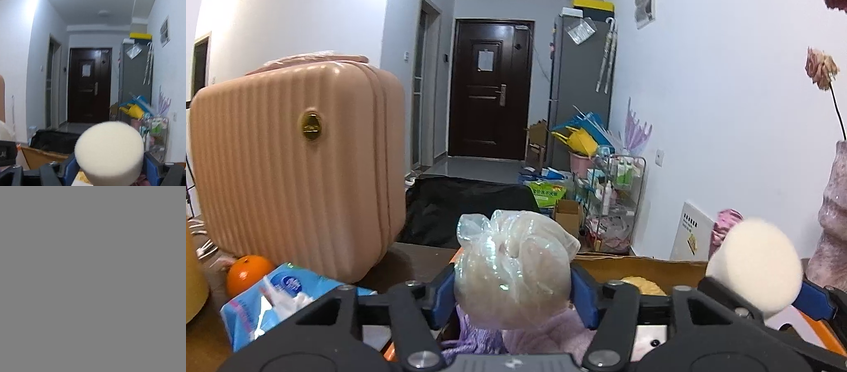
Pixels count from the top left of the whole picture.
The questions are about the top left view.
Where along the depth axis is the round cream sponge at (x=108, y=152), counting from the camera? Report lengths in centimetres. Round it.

12 centimetres

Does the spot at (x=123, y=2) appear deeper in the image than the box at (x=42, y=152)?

Yes

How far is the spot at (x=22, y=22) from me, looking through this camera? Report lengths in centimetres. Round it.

255 centimetres

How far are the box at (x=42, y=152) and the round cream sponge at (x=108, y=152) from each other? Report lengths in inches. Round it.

9 inches

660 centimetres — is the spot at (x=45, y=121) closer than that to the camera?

Yes

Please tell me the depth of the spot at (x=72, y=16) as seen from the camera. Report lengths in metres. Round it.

3.86 metres

